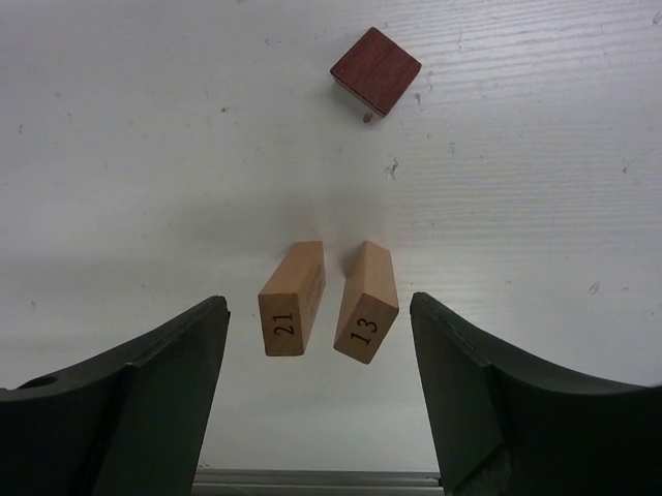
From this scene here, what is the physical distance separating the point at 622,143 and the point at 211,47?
0.197 metres

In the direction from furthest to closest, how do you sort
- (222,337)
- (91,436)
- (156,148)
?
(156,148) → (222,337) → (91,436)

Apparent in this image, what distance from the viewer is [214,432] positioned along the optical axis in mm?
252

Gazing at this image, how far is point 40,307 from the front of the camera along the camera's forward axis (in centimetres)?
23.8

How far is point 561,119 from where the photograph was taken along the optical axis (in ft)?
0.613

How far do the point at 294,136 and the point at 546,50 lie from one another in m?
0.121

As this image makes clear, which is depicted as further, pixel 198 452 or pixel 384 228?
pixel 384 228

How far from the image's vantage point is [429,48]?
0.184m

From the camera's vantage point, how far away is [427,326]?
124 mm

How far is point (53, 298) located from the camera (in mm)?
236

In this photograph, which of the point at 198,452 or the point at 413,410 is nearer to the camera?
the point at 198,452

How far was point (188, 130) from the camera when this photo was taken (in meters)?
0.203

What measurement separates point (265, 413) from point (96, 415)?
0.191 metres

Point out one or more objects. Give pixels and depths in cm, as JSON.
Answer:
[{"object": "counter", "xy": [125, 155], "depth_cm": 20.9}, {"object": "brown block", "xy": [375, 68], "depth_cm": 17.3}]

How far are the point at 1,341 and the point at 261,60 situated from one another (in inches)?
9.04

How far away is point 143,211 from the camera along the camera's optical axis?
0.217 metres

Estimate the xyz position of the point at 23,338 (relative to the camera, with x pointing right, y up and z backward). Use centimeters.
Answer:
(-18.8, -5.3, -24.5)

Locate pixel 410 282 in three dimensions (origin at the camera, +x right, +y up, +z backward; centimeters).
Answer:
(4.0, -1.7, -21.5)
